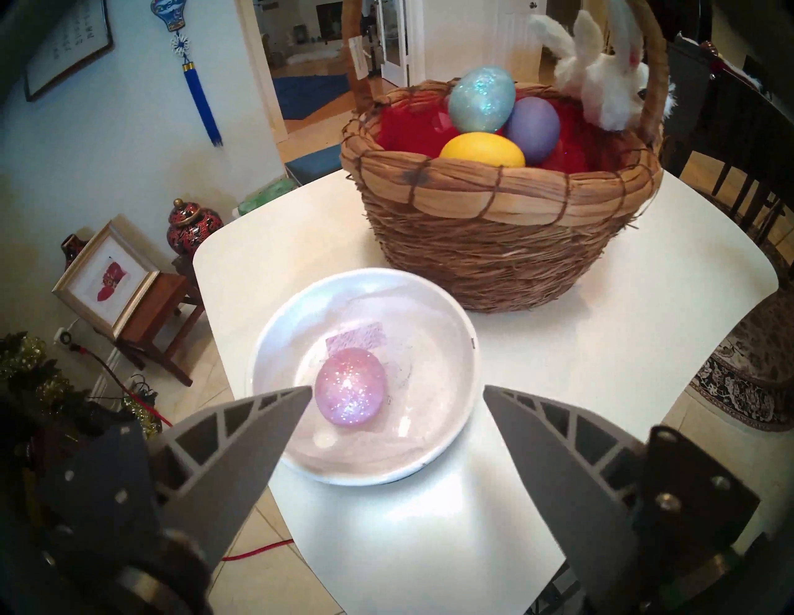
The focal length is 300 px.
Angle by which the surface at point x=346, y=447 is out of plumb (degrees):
50 deg
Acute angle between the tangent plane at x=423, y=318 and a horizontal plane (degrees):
65 deg
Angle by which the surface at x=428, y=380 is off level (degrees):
5 deg
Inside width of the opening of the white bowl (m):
0.128 metres
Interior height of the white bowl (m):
0.040 metres
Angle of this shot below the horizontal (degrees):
52 deg
